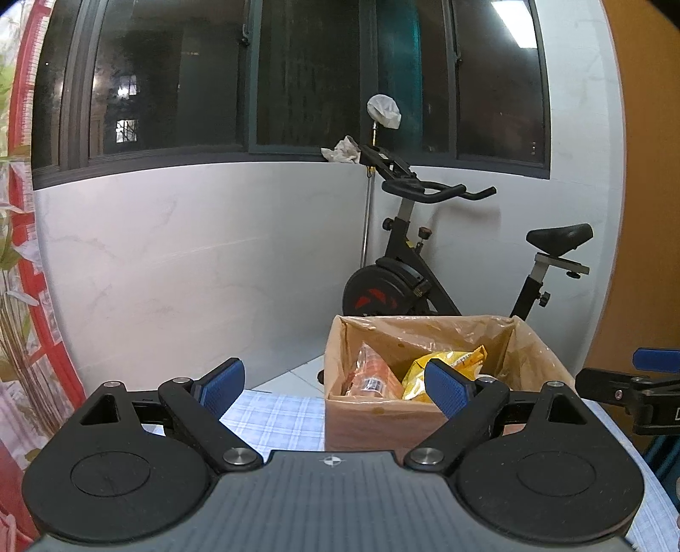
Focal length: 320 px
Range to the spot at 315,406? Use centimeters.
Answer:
58.6 cm
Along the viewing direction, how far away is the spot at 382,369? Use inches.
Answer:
13.8 in
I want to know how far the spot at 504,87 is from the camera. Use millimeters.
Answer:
1070 mm
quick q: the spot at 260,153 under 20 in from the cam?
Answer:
no
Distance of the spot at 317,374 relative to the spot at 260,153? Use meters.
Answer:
1.040 m
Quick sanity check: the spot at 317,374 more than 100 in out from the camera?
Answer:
no
